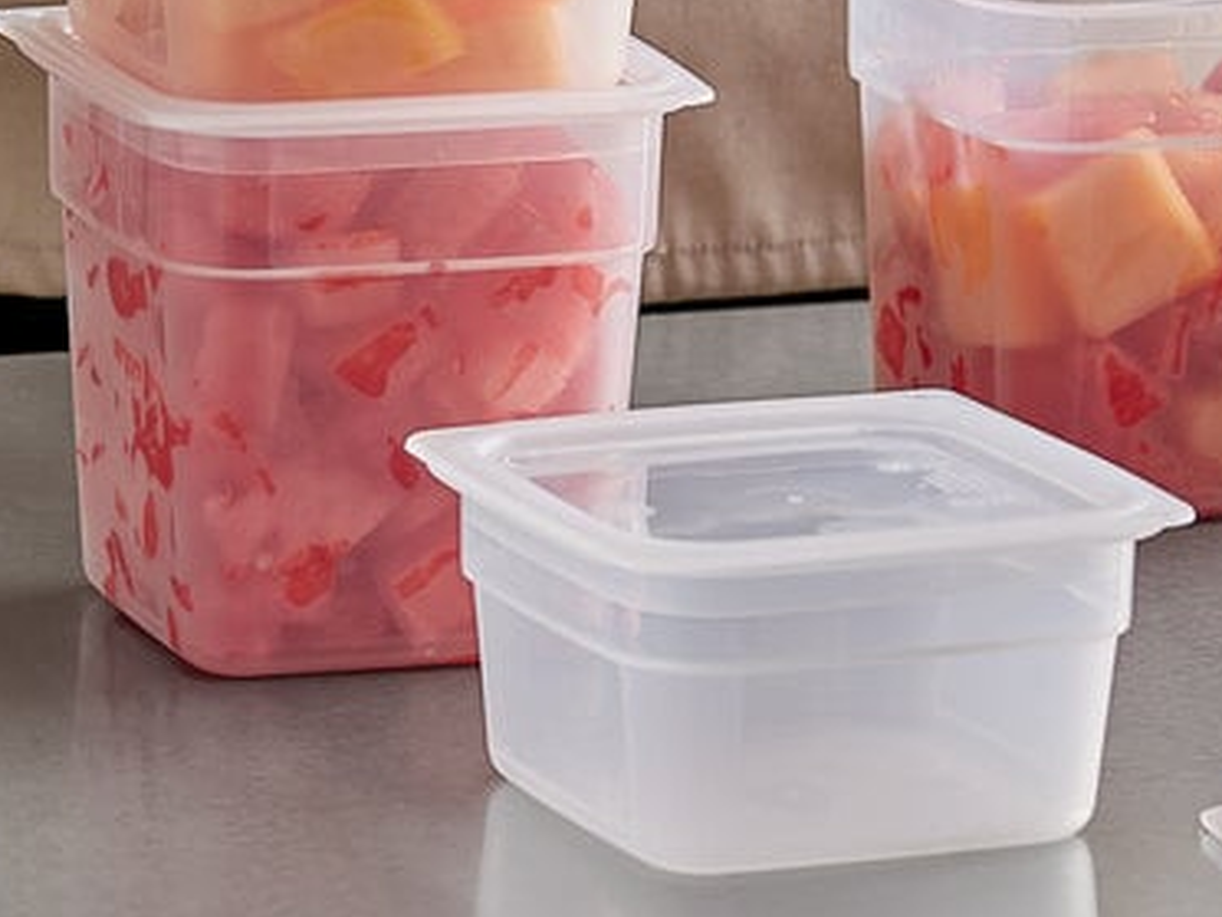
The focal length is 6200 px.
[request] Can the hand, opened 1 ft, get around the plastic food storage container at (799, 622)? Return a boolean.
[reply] true
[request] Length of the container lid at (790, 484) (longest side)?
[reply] 0.7 ft
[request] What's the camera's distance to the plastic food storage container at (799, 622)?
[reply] 4.9 ft
